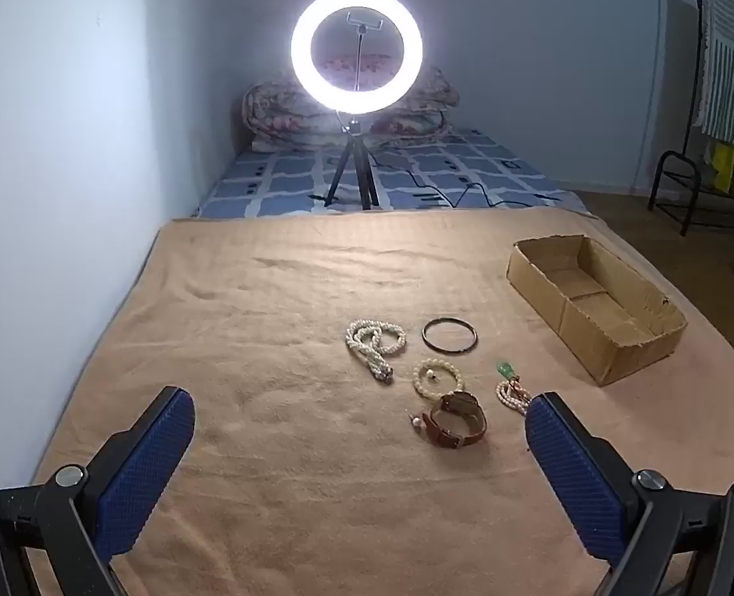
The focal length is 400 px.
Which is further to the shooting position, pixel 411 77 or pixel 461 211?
pixel 461 211

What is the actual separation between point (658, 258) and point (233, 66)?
186.3cm

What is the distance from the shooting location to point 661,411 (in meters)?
0.38

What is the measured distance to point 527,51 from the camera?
155.8cm

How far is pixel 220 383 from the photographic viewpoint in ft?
1.40

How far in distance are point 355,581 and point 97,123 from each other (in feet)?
2.13

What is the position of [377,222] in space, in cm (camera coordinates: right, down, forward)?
(2.1, -14.7, 77.2)

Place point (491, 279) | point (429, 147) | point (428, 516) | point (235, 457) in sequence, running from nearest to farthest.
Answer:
point (428, 516)
point (235, 457)
point (491, 279)
point (429, 147)

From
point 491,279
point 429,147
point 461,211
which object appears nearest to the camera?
point 491,279

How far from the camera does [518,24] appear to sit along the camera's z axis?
1.48m

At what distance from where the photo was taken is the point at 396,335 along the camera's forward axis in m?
0.51

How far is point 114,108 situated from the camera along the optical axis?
1.604 ft

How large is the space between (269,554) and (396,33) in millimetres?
862

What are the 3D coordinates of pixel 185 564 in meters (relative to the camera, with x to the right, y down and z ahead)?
(-0.149, 0.226, 0.254)

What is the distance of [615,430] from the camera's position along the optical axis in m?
0.36

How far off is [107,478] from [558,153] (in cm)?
227.8

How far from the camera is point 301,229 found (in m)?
0.74

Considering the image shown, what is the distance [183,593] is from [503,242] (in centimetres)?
72.5

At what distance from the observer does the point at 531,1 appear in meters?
1.40

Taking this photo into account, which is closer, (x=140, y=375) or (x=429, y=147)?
(x=140, y=375)

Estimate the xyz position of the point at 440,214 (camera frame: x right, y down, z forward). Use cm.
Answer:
(15.3, -17.1, 80.6)

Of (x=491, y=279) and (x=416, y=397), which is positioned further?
(x=491, y=279)

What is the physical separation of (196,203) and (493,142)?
1.18 m
